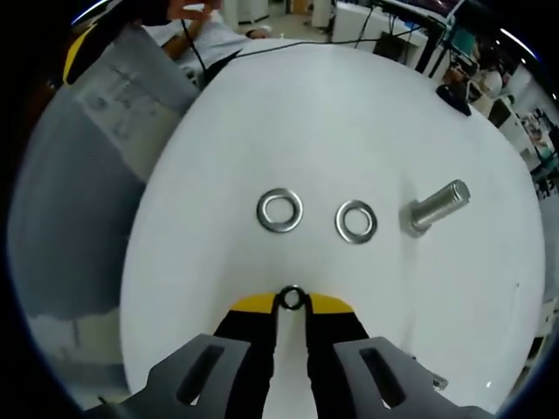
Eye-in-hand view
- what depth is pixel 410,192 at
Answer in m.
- About 0.146 m.
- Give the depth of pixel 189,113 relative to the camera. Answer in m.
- About 0.185 m.
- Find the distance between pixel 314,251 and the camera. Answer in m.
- About 0.131 m.
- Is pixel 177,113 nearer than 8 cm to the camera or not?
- Nope.
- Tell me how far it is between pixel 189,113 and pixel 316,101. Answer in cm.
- About 15.5 cm.
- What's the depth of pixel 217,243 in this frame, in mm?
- About 133 mm.
